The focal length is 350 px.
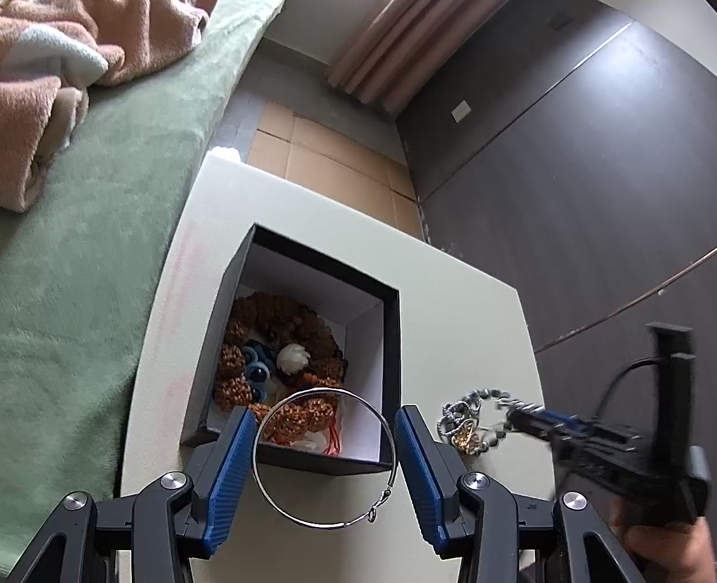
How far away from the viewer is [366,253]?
1.051 ft

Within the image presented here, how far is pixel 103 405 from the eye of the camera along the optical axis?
13.8 centimetres

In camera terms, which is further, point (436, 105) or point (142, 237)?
point (436, 105)

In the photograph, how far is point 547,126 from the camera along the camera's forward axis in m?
0.880

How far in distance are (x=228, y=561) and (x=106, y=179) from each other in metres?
0.265

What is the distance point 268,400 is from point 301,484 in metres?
0.056

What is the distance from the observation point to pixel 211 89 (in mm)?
328

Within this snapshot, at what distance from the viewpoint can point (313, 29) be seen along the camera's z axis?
1.295 metres

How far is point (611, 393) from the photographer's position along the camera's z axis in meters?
0.568

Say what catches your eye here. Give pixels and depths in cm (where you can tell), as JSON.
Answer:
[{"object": "box", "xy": [391, 376], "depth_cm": 19.7}, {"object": "hoop", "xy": [323, 456]}]

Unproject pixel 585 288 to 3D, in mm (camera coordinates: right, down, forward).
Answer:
(538, -19, 695)

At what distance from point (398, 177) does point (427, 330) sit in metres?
1.203

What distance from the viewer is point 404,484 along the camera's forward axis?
8.82 inches

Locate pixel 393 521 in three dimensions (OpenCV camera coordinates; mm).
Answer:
(28, 158, 203)

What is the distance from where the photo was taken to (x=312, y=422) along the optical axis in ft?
0.570

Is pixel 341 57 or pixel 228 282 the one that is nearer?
pixel 228 282

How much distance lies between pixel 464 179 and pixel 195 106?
1.045 metres

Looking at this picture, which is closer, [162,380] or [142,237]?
[162,380]
